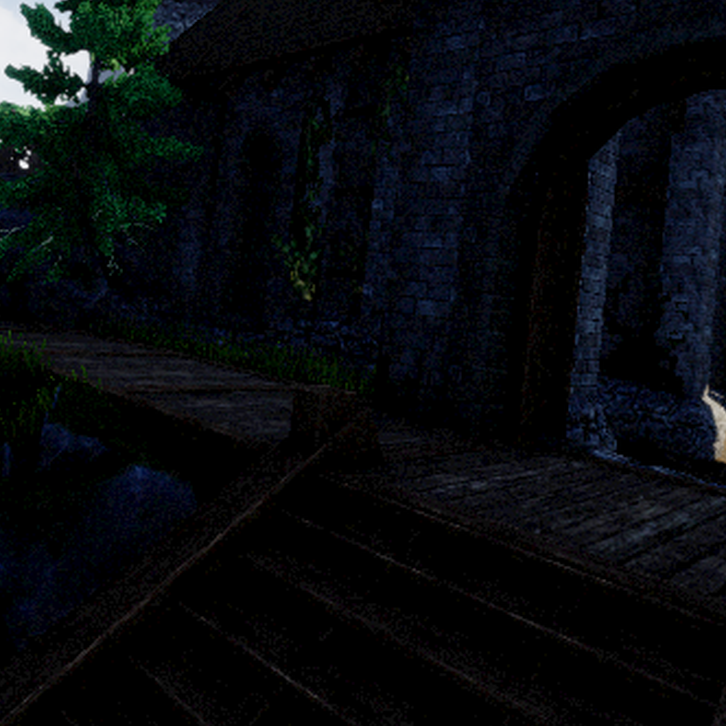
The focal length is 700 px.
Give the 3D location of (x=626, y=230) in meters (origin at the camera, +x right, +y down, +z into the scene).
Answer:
(5.56, -2.85, 14.82)

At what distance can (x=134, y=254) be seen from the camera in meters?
15.8

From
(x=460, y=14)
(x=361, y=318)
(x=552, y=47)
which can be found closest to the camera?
(x=552, y=47)

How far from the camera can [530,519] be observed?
4.61 meters

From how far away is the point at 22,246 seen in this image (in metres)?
13.3

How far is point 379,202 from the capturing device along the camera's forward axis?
11844 millimetres

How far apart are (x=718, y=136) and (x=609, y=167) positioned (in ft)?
16.8

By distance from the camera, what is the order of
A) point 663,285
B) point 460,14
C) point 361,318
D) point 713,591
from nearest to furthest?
point 713,591
point 460,14
point 361,318
point 663,285

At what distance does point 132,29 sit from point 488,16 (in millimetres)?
8487

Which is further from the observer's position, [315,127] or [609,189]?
[315,127]

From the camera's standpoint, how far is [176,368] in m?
9.60

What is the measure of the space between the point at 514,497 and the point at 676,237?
10737 mm

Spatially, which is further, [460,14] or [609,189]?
[609,189]

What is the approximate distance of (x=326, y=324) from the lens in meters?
12.5

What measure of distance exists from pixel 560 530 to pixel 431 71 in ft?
17.6

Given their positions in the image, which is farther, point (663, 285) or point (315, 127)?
point (663, 285)

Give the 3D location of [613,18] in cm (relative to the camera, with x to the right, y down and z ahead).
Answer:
(238, -326, 633)

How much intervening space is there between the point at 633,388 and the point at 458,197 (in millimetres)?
8629

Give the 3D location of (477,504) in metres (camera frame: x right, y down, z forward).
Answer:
(0.74, 0.88, 4.80)

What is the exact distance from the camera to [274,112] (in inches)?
551

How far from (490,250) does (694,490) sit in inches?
106

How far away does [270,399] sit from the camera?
26.3 ft

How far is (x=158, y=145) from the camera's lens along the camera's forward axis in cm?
1339
